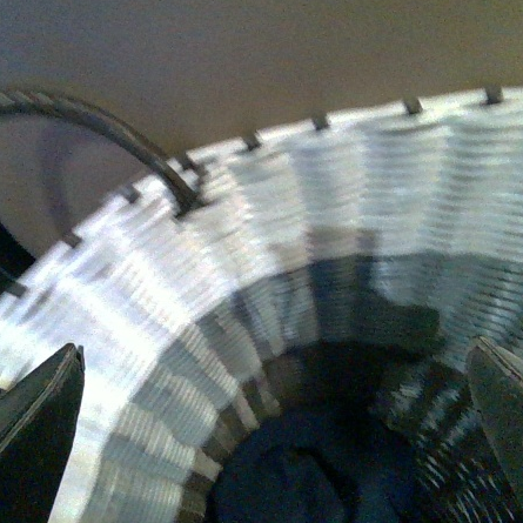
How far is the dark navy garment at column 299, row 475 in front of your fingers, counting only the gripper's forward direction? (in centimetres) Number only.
19.3
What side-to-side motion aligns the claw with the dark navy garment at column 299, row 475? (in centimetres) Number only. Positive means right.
6.2
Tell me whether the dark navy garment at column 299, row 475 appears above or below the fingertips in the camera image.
below
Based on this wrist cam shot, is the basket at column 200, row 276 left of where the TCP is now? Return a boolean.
true
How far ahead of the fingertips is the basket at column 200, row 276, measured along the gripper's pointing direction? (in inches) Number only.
6.6
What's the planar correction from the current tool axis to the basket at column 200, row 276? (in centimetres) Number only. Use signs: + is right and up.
-2.3, -9.4
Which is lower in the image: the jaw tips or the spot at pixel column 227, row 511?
the spot at pixel column 227, row 511
